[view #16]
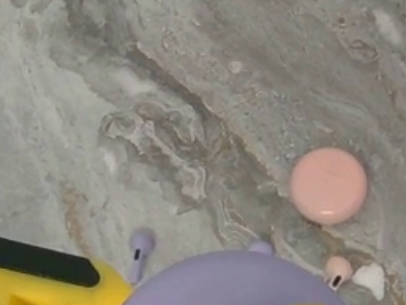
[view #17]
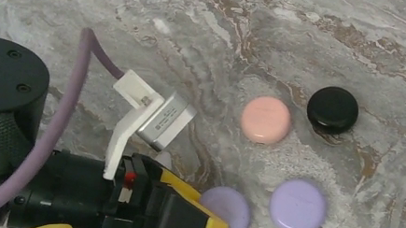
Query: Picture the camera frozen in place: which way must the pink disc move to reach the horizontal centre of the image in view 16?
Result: left
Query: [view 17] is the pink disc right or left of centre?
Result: right
